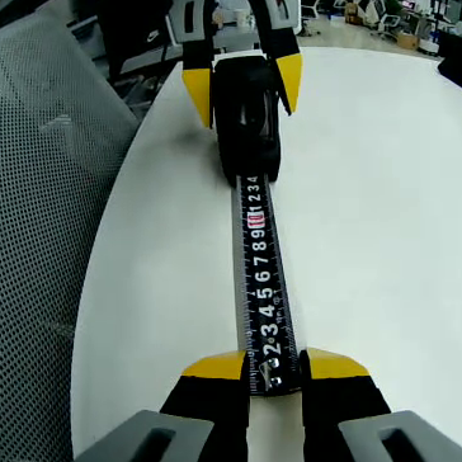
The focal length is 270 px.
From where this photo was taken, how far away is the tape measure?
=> The distance from the camera to the tape measure is 0.147 metres.
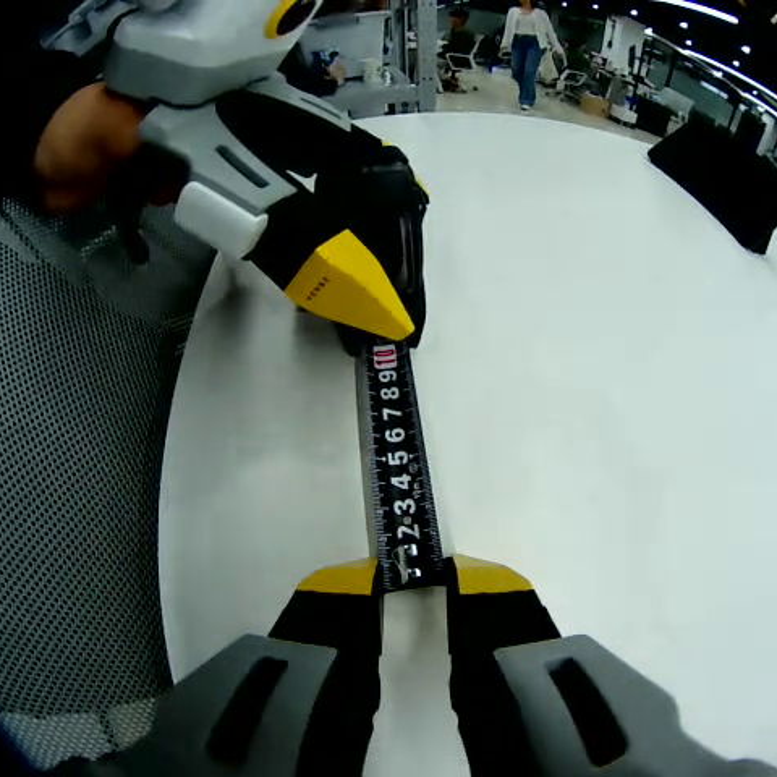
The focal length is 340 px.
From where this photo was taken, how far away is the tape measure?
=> The distance from the camera to the tape measure is 0.124 metres.
